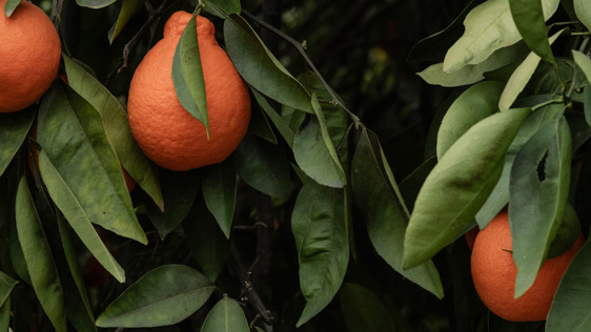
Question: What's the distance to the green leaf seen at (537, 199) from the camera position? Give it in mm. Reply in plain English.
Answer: About 813 mm from the camera.

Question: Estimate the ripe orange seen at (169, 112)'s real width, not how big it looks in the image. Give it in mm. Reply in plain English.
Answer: I'd put it at 80 mm.

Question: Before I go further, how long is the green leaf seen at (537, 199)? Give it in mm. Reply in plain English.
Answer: It comes to about 97 mm.

